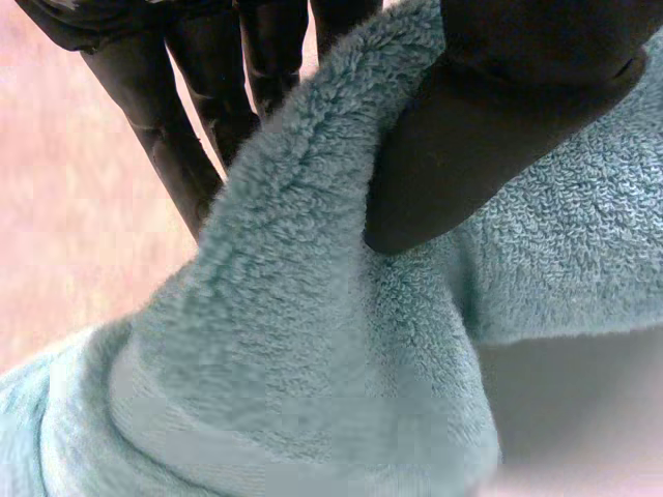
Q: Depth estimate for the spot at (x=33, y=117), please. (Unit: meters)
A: About 0.492 m from the camera.
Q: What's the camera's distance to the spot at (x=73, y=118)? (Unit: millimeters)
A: 508 mm.
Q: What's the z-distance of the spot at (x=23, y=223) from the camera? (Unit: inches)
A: The depth is 19.6 in.
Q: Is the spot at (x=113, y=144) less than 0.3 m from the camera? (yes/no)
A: no
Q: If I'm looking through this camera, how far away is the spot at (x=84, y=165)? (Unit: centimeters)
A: About 51.7 cm from the camera.
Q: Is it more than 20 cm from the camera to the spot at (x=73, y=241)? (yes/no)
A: yes
